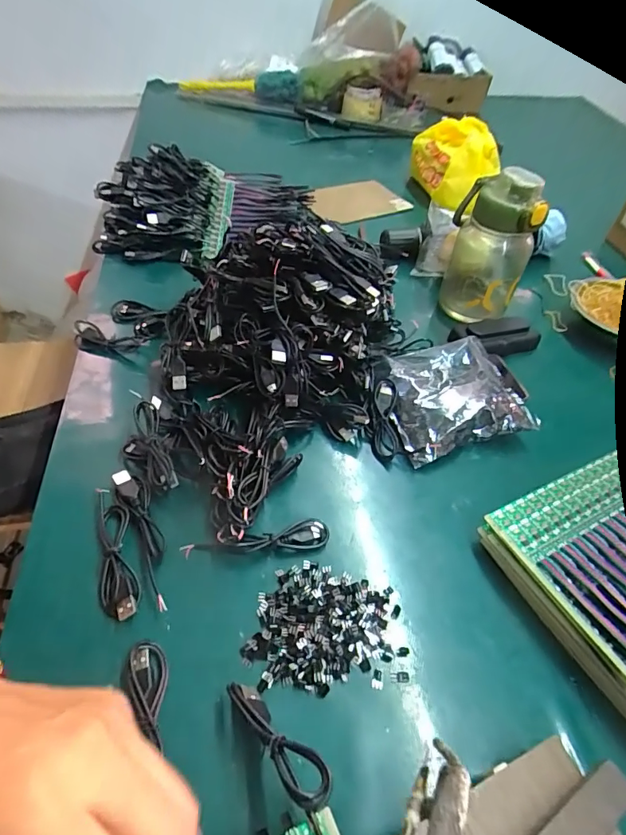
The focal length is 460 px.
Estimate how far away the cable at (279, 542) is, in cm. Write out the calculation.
Endpoints: (186, 557), (328, 529)
Actual size ≈ 11.2 cm
Size in pixels = √((328 - 186)² + (557 - 529)²) = 145 px
Distance from the camera = focal length × actual size / size in pixels = 460 × 11.2 / 145 = 35.5 cm
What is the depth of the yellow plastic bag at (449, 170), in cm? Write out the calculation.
Endpoints: (419, 186), (488, 125)
Actual size ≈ 15.0 cm
Size in pixels = √((488 - 419)² + (186 - 125)²) = 92 px
Distance from the camera = focal length × actual size / size in pixels = 460 × 15.0 / 92 = 75.0 cm
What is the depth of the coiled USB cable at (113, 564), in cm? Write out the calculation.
Endpoints: (116, 496), (120, 622)
Actual size ≈ 9.3 cm
Size in pixels = √((120 - 116)² + (622 - 496)²) = 126 px
Distance from the camera = focal length × actual size / size in pixels = 460 × 9.3 / 126 = 34.0 cm
